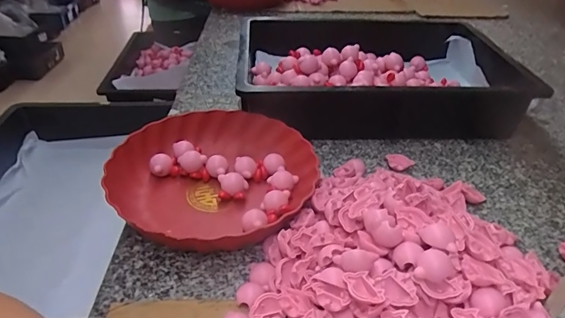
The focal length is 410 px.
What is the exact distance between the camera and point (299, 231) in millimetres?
403

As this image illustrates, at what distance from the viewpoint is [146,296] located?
0.388m

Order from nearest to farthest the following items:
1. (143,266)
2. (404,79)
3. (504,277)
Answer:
(504,277), (143,266), (404,79)

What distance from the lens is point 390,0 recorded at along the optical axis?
3.684 ft

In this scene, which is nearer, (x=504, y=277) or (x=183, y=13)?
(x=504, y=277)

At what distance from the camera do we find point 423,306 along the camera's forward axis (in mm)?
351

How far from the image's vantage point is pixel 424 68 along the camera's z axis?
0.771 m

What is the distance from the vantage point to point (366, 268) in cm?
34.6

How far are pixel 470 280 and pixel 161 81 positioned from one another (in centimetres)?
83.4

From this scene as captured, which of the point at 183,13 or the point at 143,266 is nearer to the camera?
the point at 143,266

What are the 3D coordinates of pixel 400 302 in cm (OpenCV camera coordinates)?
(9.6, 11.7, 33.1)

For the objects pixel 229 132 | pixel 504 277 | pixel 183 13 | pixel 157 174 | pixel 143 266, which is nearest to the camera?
pixel 504 277

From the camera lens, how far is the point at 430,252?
342mm

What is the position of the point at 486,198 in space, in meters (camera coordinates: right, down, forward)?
(0.255, 0.050, 0.512)

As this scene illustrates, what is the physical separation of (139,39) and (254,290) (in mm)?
1076

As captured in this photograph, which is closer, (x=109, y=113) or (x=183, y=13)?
(x=109, y=113)

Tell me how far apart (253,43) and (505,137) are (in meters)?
0.450

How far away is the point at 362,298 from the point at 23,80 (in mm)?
2051

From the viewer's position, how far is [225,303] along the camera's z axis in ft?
1.244

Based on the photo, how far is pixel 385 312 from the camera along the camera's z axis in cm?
32.7

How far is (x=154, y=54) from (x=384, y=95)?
2.988ft

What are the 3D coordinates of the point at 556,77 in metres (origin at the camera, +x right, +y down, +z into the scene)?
(0.534, -0.158, 0.797)

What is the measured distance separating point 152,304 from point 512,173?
0.484 metres
